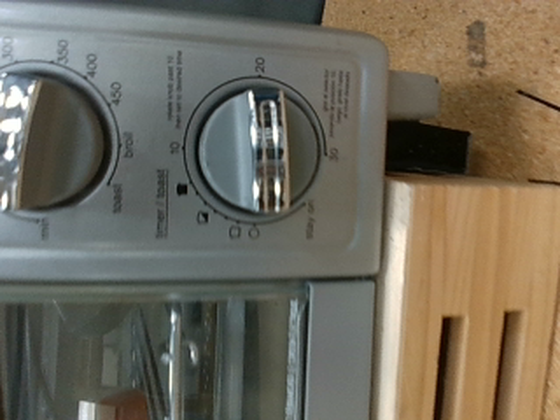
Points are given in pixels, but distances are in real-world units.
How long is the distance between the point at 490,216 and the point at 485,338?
4.2cm

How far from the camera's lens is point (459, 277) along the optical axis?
0.176 m

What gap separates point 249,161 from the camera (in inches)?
5.88

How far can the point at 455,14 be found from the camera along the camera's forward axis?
253 millimetres

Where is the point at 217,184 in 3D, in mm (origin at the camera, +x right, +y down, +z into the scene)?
(-21, -7, 155)

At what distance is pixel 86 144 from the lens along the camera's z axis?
14.6 centimetres

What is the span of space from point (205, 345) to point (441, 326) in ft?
0.262

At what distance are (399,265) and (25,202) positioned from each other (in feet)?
0.358

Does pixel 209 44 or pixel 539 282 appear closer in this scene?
pixel 209 44

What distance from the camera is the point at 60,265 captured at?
0.502 ft

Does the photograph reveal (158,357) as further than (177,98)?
Yes

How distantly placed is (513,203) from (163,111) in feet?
0.384

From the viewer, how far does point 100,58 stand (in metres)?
0.148

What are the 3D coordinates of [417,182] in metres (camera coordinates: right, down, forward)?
(0.041, -0.008, 0.172)

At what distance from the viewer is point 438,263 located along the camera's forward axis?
17.3 centimetres

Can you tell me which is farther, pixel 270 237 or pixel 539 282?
pixel 539 282

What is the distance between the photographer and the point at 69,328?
0.556 ft

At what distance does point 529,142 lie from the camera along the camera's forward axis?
209 mm

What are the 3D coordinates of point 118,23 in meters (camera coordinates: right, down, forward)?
(-0.047, -0.051, 0.149)

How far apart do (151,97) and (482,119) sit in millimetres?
148

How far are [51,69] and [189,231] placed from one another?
5.8 centimetres
